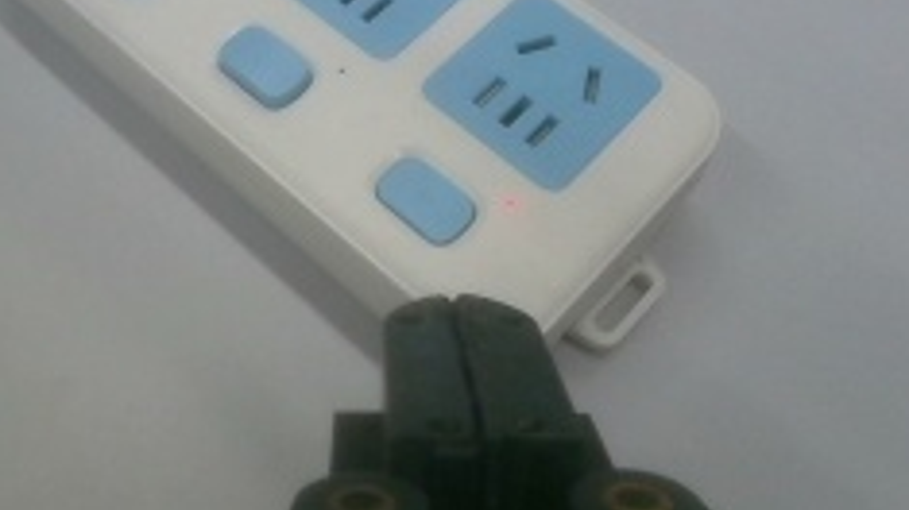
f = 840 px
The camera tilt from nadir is 24°.
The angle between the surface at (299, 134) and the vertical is 88°.
